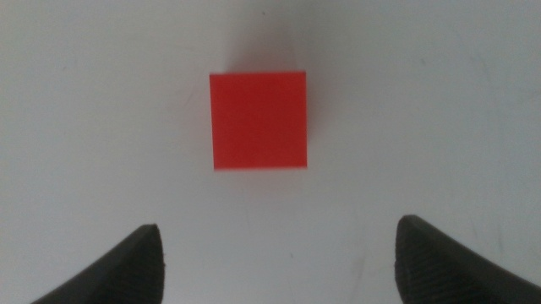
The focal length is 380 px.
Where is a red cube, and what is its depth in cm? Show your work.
Pixel: (259, 120)
Edge pixels: (257, 73), (260, 168)
Span in pixels = √((260 - 257)² + (168 - 73)²) = 95 px
True span ≈ 4.7 cm
Depth = focal length · true span / span in pixels = 380 · 4.7 / 95 = 18.8 cm
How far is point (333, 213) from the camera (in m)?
0.25
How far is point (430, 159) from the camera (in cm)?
24.6
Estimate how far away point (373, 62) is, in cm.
23.9
